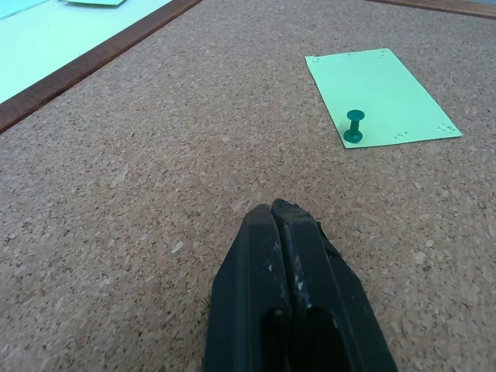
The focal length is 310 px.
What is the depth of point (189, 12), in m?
0.221
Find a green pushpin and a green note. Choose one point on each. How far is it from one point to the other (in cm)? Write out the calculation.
Green pushpin: at (353, 136), depth ≈ 12.9 cm
Green note: at (369, 81), depth ≈ 15.8 cm
Difference across the image ≈ 3.8 cm
Depth difference = 15.8 − 12.9 = 2.9 cm
Distance = √(difference across the image² + depth difference²) = √(3.8² + 2.9²) = 4.8 cm
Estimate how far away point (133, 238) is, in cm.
10.4
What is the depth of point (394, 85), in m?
0.155
